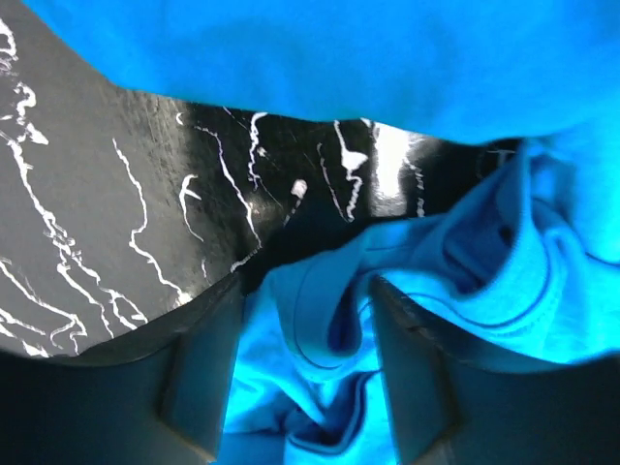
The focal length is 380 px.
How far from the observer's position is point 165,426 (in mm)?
72

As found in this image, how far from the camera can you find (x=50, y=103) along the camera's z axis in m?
0.112

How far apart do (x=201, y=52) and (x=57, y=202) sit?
0.080 meters

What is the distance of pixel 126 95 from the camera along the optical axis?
11.1 centimetres

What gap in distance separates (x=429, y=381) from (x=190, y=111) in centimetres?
9.9

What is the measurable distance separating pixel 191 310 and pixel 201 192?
47mm

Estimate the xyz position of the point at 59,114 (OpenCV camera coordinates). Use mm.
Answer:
(-77, -37, 114)

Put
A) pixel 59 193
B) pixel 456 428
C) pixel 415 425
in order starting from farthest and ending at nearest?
pixel 59 193, pixel 415 425, pixel 456 428

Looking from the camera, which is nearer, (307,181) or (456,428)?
(456,428)

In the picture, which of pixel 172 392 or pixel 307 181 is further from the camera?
pixel 307 181

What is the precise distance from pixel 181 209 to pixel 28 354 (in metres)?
0.118

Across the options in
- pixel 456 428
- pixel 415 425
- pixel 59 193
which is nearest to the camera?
pixel 456 428

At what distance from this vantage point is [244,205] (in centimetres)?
13.6

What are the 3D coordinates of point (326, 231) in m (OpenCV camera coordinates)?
(0.006, -0.002, 0.144)

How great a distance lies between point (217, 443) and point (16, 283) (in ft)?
0.356

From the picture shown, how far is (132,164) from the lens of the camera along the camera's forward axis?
124 mm

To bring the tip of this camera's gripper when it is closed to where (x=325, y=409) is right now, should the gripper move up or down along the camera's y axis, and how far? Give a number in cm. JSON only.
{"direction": "down", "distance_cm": 5.8}

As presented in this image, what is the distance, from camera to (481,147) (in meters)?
0.127

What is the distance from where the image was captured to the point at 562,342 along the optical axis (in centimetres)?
12.5

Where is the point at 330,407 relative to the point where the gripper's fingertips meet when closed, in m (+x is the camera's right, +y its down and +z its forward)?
(0.011, 0.057, 0.018)

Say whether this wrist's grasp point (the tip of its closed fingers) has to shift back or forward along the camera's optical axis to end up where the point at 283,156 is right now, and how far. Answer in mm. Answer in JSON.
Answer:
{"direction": "back", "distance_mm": 24}

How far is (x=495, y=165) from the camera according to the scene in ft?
0.430

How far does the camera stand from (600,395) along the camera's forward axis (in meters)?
0.038

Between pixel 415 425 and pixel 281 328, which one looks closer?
pixel 415 425

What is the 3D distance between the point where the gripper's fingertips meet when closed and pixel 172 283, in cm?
5.6

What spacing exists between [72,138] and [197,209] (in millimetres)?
44

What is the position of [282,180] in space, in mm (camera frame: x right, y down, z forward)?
(-10, -19, 131)
